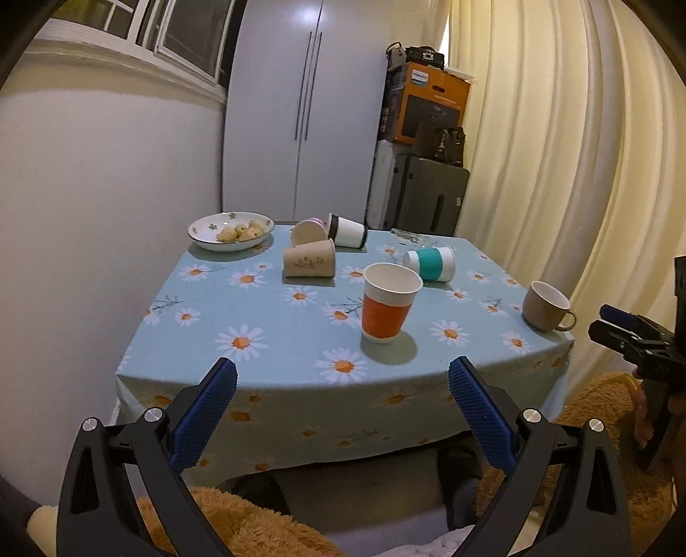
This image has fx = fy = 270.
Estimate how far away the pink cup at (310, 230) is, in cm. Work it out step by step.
Physical size ~ 7.3 cm
Opposite edges: (290, 234), (325, 228)
Size in pixels = sqrt((325 - 290)**2 + (234 - 228)**2) = 36 px
Distance = focal length * physical size / size in pixels = 270 * 7.3 / 36 = 54.8 cm
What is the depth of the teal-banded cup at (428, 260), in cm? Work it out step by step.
Physical size ~ 6.7 cm
Opposite edges: (428, 247), (428, 282)
Size in pixels = 282 - 247 = 35 px
Distance = focal length * physical size / size in pixels = 270 * 6.7 / 35 = 51.7 cm
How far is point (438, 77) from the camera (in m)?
1.120
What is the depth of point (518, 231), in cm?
105.2
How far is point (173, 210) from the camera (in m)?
0.903
